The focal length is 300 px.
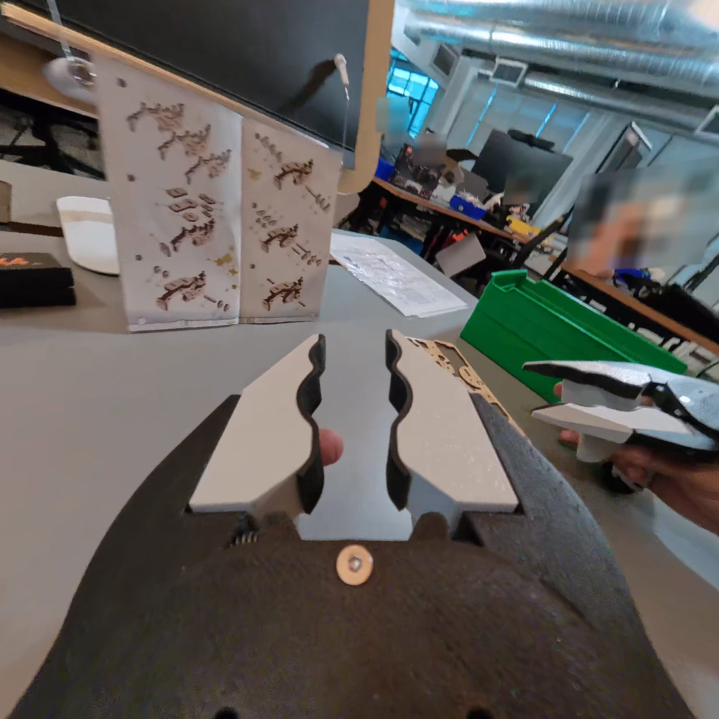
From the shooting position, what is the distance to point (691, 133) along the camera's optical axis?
4.337m

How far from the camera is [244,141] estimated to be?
239 millimetres

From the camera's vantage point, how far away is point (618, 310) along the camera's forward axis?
1414mm

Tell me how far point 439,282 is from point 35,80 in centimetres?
60.0

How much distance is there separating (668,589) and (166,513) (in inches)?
14.43

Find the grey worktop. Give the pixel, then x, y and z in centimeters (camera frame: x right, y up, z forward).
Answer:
(97, 389), at (-16.1, -1.8, 18.5)

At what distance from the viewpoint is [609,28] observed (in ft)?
11.103

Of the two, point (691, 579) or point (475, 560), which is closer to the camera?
point (475, 560)

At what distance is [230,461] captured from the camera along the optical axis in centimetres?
7.2

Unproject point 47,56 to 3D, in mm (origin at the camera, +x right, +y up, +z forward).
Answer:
(-185, 179, 179)

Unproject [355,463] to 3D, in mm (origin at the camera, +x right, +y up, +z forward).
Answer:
(-3, -75, 216)

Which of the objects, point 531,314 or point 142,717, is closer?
point 142,717

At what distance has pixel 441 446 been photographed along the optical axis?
7.6cm

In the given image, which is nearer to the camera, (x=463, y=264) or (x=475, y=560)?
(x=475, y=560)

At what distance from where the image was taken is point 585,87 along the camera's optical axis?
4875 mm

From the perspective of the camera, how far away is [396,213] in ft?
8.167

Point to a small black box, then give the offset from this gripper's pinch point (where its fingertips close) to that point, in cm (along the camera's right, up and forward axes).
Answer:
(31, 280), offset (-22.0, 3.9, 5.0)

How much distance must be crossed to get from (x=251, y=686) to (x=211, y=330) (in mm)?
263

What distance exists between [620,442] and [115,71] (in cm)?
42.2
